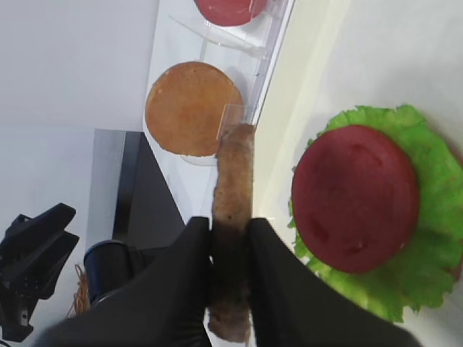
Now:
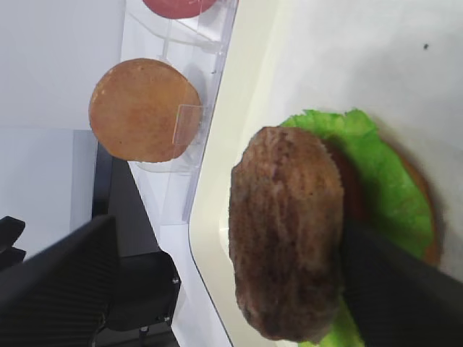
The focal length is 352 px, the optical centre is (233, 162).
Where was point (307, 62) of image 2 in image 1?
[354, 66]
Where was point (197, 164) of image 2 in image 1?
hidden
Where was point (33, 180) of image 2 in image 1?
[55, 178]
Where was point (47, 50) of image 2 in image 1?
[83, 53]
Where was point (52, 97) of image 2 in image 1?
[85, 98]
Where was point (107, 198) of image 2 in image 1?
[131, 196]
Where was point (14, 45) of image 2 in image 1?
[53, 48]
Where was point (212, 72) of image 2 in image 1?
[255, 75]
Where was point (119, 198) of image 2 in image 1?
[144, 195]
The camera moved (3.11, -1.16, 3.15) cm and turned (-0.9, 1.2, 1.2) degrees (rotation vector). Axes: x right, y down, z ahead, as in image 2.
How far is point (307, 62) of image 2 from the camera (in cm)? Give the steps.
In image 1: (354, 66)
Lens distortion: small
Without the rotation = (354, 66) rotated by (0.9, -1.2, -1.2) degrees = (344, 58)
Shift in x = 344 - 307 = 37 px
Pixels from centre = 344 - 233 = 111 px
Depth = (focal length × move right - pixels from centre × move ahead) / shift = (352 × 3.11 - 111 × 3.15) / 37 = (1094.72 - 349.65) / 37 = 745.07 / 37 = 20.1 cm
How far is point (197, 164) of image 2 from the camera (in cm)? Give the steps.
In image 1: hidden, so can't triangulate
Depth by eye ≈ 35.1 cm
